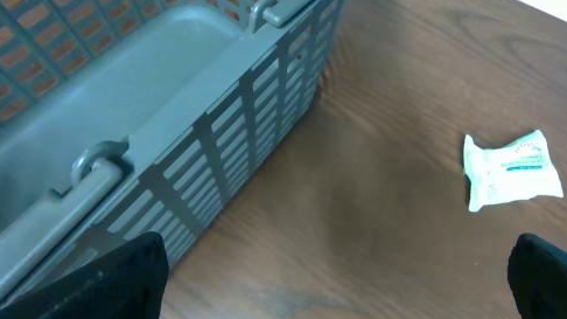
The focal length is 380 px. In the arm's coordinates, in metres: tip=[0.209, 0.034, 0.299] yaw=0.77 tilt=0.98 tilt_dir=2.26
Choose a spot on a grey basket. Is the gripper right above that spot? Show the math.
Grey basket: pixel (120, 75)
Going straight down, the gripper lands at: (292, 313)
Gap right in the image ≈ -0.220 m
Gap up in the image ≈ 0.248 m
Image right, in the arm's axes = (cos(yaw), sin(yaw)) = (cos(0.77), sin(0.77)) = (0.718, 0.696)
Image up, in the arm's axes = (-sin(yaw), cos(yaw)) = (-0.696, 0.718)
Move = gap right × image right + gap up × image up = -0.220 × (0.718, 0.696) + 0.248 × (-0.696, 0.718) = (-0.331, 0.025) m
Goal = tip + move = (0.209, 0.034) + (-0.331, 0.025) = (-0.122, 0.059) m
Length of the move = √((-0.331)² + 0.025²) = 0.332 m
Lined up (within 0.02 m)? 0.332 ≥ 0.02, so no
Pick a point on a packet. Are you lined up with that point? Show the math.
Packet: pixel (512, 173)
Going straight down, the gripper lands at: (292, 313)
Gap right in the image ≈ 0.240 m
Gap up in the image ≈ 0.145 m
Image right, in the arm's axes = (cos(yaw), sin(yaw)) = (cos(0.77), sin(0.77)) = (0.718, 0.696)
Image up, in the arm's axes = (-sin(yaw), cos(yaw)) = (-0.696, 0.718)
Move = gap right × image right + gap up × image up = 0.240 × (0.718, 0.696) + 0.145 × (-0.696, 0.718) = (0.071, 0.271) m
Goal = tip + move = (0.209, 0.034) + (0.071, 0.271) = (0.280, 0.305) m
Length of the move = √(0.071² + 0.271²) = 0.280 m
Lined up (within 0.02 m)? 0.280 ≥ 0.02, so no
